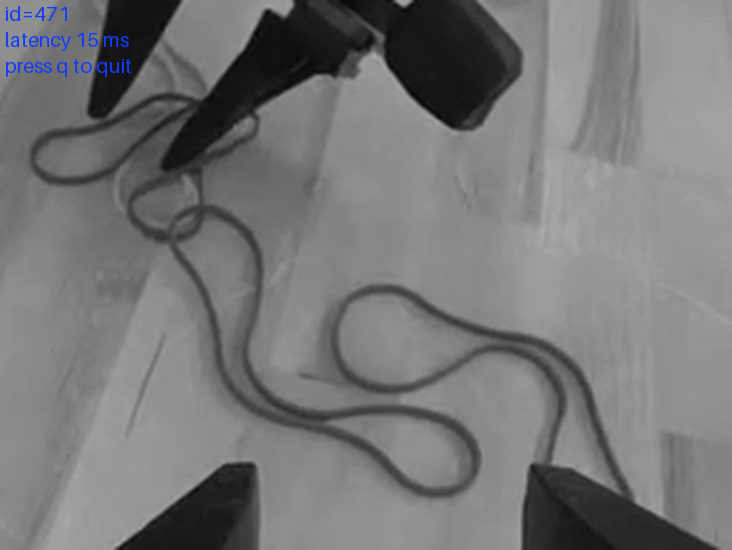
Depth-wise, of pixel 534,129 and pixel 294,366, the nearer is pixel 294,366.
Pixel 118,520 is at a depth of 250 mm.
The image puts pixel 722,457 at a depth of 306 mm.
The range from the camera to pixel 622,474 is 294 mm.
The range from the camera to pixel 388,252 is 335 mm.
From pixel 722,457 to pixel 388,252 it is 131 mm.
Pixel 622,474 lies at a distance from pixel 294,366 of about 109 mm.
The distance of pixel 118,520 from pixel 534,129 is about 237 mm.
